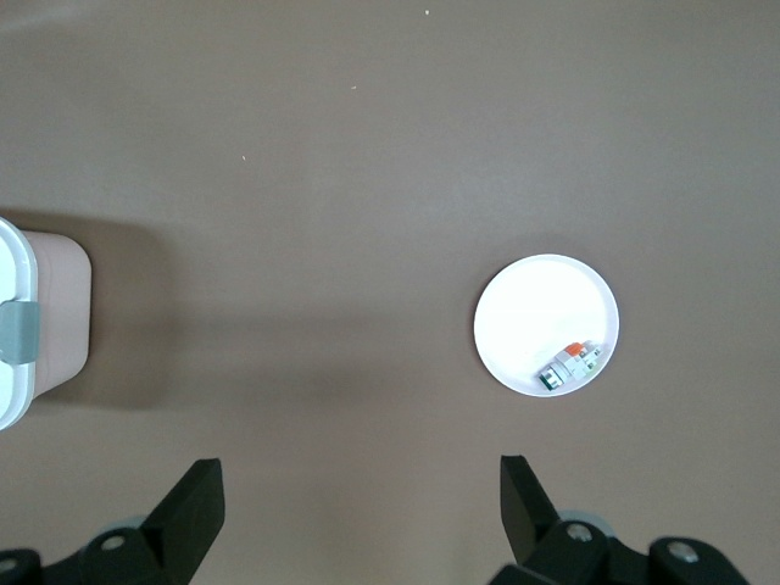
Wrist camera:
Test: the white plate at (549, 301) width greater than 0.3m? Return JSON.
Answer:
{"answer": false}
